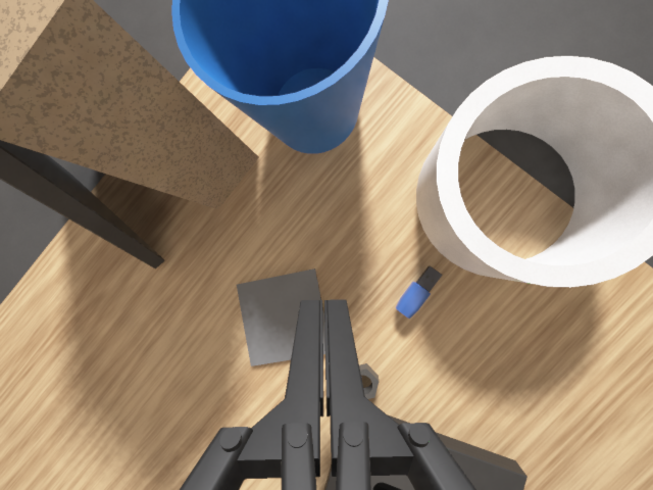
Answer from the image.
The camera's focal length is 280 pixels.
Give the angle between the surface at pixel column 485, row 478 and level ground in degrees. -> 0°
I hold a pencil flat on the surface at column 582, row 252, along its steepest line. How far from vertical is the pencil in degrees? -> 0°
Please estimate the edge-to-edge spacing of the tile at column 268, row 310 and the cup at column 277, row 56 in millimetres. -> 70 mm
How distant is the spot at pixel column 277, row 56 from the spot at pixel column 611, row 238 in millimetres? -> 184 mm
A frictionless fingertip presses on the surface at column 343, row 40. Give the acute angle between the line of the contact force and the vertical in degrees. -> 81°
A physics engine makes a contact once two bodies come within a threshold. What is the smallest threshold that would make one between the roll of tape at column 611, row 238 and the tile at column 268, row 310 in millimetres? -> 68 mm
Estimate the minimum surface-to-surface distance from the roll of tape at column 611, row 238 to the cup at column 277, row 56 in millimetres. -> 39 mm
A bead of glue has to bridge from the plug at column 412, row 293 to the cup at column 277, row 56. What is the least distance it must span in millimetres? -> 87 mm
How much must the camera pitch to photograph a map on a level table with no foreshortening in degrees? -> 8°
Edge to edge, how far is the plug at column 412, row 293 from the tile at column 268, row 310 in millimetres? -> 42 mm
